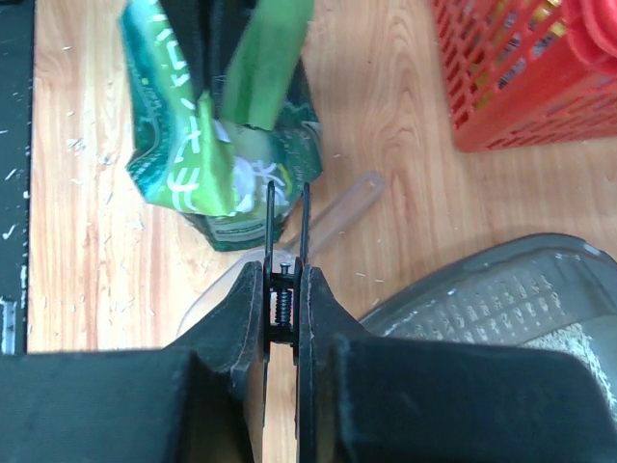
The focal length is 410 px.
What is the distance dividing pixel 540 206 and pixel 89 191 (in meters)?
0.429

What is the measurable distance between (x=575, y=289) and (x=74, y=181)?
0.439 metres

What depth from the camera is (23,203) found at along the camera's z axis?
1.261 feet

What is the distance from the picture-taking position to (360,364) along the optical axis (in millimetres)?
40

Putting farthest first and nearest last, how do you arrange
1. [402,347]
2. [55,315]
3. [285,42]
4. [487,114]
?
[55,315] → [487,114] → [285,42] → [402,347]

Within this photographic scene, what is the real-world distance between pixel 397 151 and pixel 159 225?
0.238 metres

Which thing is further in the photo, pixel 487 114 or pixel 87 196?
pixel 87 196

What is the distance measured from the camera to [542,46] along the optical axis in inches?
8.91

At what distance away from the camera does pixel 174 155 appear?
251 mm

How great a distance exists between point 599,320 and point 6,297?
1.648 ft

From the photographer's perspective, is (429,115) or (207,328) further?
(429,115)

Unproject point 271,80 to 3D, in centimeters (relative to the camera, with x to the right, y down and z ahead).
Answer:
(-2.3, -9.3, 25.3)

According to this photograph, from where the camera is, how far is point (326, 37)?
0.412 m

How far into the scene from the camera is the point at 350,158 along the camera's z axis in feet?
1.306

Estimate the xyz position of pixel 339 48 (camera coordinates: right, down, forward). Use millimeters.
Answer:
(30, -181, 411)

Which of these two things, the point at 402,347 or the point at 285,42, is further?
the point at 285,42

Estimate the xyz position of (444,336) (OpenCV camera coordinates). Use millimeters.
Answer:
(99, 76, 309)

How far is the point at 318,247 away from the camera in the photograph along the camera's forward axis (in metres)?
0.375

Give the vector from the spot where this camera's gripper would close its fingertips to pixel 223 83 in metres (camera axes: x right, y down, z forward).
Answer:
(-0.026, -0.090, 0.052)

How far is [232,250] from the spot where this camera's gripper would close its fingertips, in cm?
23.7

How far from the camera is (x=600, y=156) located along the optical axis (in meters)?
0.402

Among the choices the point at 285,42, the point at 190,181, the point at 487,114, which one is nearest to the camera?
the point at 190,181

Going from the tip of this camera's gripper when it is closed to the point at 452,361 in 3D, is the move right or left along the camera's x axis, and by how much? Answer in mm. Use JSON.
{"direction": "right", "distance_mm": 28}

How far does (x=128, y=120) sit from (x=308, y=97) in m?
0.193

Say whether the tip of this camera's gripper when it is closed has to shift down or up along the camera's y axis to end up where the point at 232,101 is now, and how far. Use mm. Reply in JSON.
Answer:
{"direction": "up", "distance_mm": 92}

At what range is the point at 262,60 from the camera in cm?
25.1

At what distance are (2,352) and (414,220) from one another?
0.406 metres
